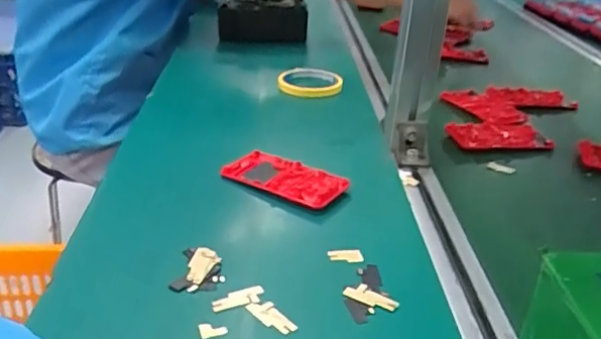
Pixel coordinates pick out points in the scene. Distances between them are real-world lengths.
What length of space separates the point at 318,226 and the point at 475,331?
17.0cm

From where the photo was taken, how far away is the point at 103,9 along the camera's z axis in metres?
0.959

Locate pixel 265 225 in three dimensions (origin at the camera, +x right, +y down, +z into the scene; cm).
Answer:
(-3.4, 5.4, 55.7)

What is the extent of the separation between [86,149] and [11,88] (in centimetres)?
138.5

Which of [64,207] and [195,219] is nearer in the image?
[195,219]

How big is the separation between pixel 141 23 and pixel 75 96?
0.177m

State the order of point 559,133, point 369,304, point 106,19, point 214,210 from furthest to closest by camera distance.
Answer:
point 106,19, point 559,133, point 214,210, point 369,304

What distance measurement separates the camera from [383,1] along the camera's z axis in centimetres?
117.3

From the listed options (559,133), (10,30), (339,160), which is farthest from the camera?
(10,30)

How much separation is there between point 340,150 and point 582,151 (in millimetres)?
274

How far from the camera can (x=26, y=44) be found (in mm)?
1076

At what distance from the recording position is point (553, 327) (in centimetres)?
29.8

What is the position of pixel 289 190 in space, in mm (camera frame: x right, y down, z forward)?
(-10, 20, 544)

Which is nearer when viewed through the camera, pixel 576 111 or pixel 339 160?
pixel 339 160

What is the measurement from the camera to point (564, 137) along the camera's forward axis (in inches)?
31.29

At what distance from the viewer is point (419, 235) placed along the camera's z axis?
50.3 cm

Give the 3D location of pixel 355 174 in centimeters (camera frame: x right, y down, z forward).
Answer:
(6.3, 0.5, 65.7)

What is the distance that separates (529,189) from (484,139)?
3.04 inches

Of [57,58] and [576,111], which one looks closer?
[576,111]

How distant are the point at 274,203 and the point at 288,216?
1.9cm

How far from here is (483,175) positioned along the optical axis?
25.21 inches

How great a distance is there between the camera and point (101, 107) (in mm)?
1032

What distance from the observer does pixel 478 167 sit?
636 mm
